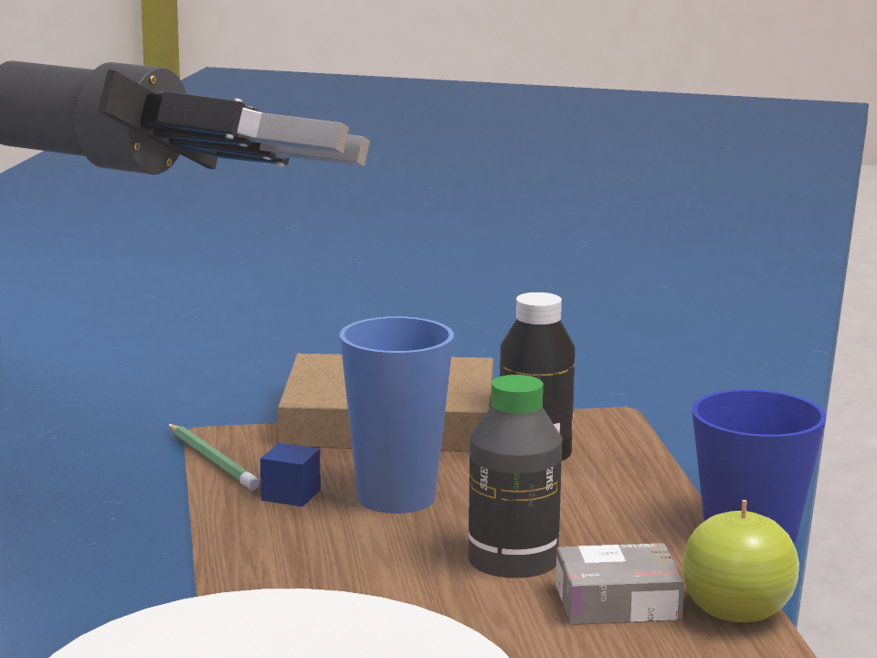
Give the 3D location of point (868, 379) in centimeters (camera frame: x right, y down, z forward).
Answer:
(79.3, 9.4, 356.0)

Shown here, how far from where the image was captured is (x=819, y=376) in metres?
1.477

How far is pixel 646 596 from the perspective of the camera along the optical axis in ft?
3.526

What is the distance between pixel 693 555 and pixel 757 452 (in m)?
0.101

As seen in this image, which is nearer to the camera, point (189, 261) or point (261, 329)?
point (261, 329)

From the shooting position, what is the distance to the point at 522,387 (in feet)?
3.660

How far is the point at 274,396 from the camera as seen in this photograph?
1.424 m

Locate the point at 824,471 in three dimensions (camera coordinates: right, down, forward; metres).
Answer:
(0.628, 0.231, 3.139)

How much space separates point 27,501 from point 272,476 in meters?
0.159

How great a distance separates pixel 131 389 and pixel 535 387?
1.399ft

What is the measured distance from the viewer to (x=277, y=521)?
1.207 m

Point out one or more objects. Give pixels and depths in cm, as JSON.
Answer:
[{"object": "bottle", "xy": [514, 482], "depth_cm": 111.3}, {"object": "pencil", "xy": [216, 457], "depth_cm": 128.6}]

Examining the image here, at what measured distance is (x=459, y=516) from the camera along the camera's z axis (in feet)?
3.989

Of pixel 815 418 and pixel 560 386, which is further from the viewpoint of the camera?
pixel 560 386

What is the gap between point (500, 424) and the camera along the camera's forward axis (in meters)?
1.115

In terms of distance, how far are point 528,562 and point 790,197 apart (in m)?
0.962

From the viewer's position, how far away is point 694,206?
196.3cm

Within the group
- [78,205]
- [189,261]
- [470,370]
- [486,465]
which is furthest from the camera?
[78,205]
